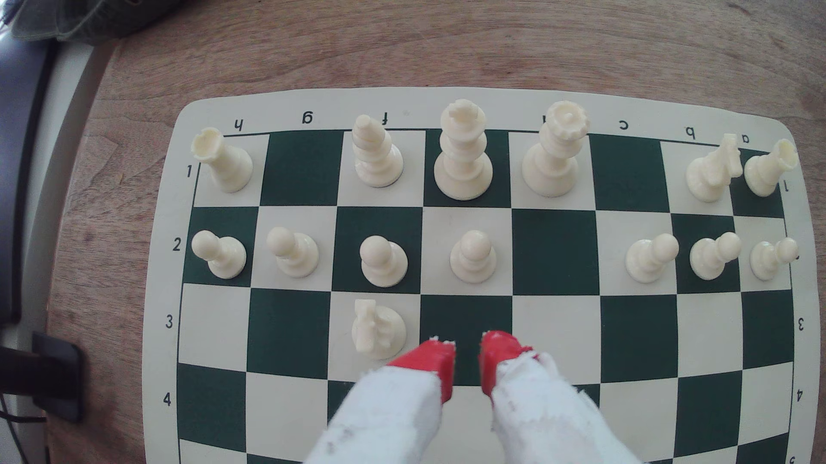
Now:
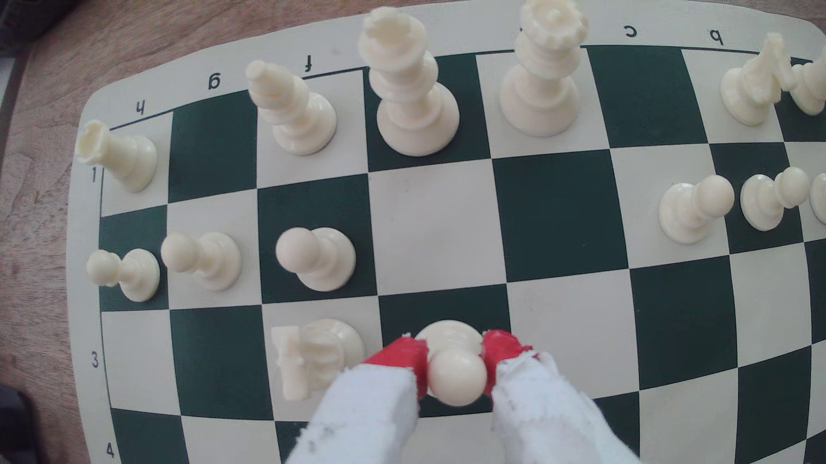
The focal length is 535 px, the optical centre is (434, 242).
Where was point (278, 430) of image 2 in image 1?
[330, 388]
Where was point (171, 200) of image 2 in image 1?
[262, 203]
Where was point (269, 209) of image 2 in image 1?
[345, 222]
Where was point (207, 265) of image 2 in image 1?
[295, 256]
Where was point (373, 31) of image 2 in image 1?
[454, 113]
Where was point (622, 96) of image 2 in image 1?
[610, 173]
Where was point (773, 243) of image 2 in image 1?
[714, 290]
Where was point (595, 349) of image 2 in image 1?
[570, 349]
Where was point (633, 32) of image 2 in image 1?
[625, 126]
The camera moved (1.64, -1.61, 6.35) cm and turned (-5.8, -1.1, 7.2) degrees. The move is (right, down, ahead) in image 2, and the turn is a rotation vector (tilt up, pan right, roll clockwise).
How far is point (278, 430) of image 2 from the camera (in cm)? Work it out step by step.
In image 1: (330, 388)
Lens distortion: too large to triangulate
Estimated depth ~ 15.1 cm
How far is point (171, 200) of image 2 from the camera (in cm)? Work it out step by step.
In image 1: (262, 203)
Lens distortion: too large to triangulate
Estimated depth ~ 16.7 cm
